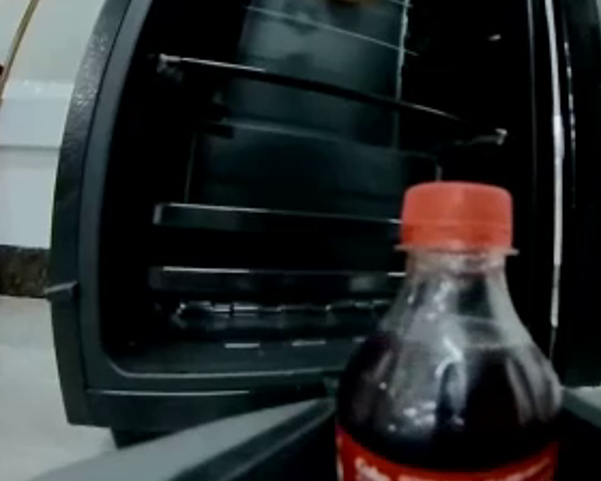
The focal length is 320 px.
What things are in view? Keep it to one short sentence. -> A capped bottle of dark drink, an open black fridge-like cabinet with shelves, parts of the gripper, and a pale wall and floor.
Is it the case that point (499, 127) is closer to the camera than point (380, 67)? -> yes
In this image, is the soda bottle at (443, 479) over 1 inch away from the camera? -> yes
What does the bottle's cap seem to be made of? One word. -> Plastic
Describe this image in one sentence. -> A bottle of dark soda with a red cap is held close to the camera in front of an open, dark cabinet with shelves that looks like a small fridge.
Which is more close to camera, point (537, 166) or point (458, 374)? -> point (458, 374)
